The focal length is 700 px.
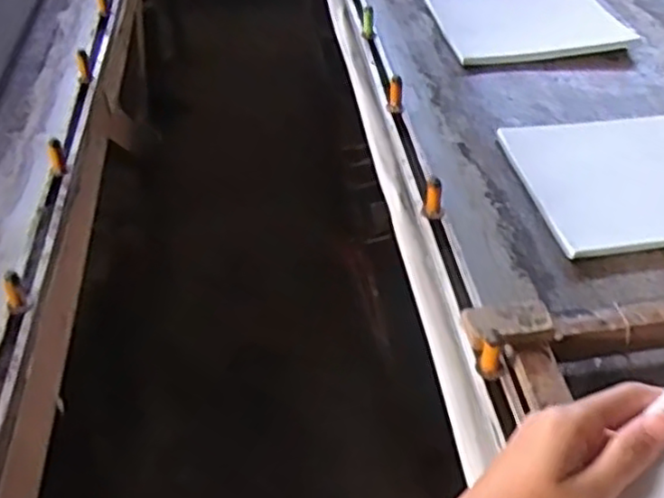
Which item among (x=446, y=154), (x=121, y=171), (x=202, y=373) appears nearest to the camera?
(x=446, y=154)

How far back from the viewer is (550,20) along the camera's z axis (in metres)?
1.053

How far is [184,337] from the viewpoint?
1.597 meters

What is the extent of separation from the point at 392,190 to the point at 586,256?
0.716 ft

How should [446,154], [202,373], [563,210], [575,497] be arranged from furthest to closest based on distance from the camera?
[202,373], [446,154], [563,210], [575,497]

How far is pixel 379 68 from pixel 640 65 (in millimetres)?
387

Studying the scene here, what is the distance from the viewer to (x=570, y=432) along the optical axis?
0.296 metres

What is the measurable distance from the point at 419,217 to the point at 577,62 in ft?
1.478

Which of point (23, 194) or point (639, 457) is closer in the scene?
point (639, 457)

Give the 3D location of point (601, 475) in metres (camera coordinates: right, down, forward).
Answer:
(0.112, 0.094, 0.288)

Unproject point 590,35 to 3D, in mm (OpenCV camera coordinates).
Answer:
(394, -326, 1014)

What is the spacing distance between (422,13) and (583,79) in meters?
0.296

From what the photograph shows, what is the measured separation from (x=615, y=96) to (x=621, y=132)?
0.093 metres

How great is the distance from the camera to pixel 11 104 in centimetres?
101.6

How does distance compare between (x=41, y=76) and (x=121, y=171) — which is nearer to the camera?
(x=41, y=76)

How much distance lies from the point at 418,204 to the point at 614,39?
52.9cm

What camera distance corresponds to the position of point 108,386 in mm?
1517

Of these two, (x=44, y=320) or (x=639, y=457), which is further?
(x=44, y=320)

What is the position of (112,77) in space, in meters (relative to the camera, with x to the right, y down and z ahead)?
(-0.347, -0.276, 1.141)

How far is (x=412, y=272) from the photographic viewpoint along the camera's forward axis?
0.686 m

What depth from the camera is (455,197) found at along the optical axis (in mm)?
738

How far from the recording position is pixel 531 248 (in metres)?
0.691

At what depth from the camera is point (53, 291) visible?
76.8cm
